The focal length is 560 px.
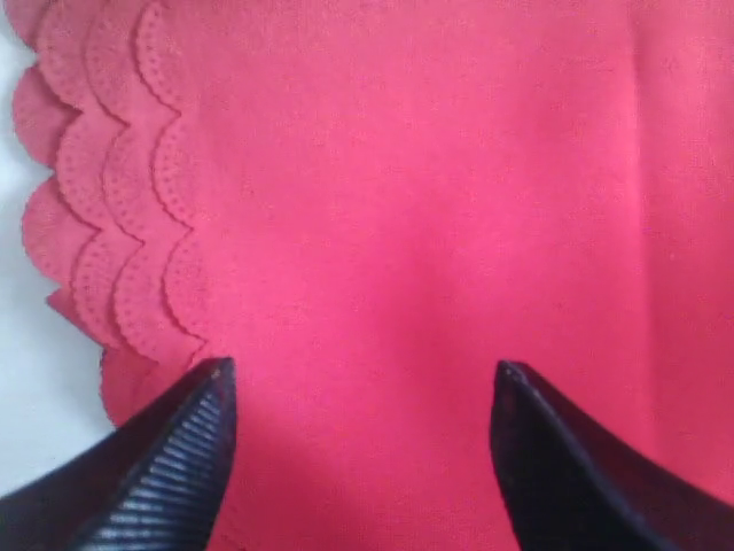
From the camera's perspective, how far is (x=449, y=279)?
0.642 feet

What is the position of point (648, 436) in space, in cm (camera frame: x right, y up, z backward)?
(10.5, -6.9, -21.1)

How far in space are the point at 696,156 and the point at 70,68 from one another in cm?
21.5

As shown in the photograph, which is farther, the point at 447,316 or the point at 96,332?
the point at 447,316

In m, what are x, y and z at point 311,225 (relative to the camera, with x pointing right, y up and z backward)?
(-0.018, 0.008, -0.188)

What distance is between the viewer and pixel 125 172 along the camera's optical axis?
17.8 cm

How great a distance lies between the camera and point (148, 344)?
176 millimetres

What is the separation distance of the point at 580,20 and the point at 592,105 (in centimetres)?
3.0

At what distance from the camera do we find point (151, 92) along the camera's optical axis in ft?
0.59

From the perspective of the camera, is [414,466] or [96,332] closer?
[96,332]

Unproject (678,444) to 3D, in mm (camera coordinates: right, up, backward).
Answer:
(117, -73, -213)

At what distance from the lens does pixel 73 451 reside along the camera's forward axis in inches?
7.44

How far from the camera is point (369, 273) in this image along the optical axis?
191mm

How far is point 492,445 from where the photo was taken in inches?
4.66

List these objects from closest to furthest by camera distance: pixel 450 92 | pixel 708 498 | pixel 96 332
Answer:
pixel 708 498, pixel 96 332, pixel 450 92

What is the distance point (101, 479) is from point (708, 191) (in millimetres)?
215

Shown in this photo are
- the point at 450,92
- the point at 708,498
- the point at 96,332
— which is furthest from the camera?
the point at 450,92

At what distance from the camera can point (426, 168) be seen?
19.6 centimetres

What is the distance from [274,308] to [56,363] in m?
0.07

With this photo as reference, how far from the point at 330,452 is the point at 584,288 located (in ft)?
0.35

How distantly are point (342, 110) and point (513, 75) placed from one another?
61 millimetres

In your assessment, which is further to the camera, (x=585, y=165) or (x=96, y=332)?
(x=585, y=165)

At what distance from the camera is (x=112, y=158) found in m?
0.18
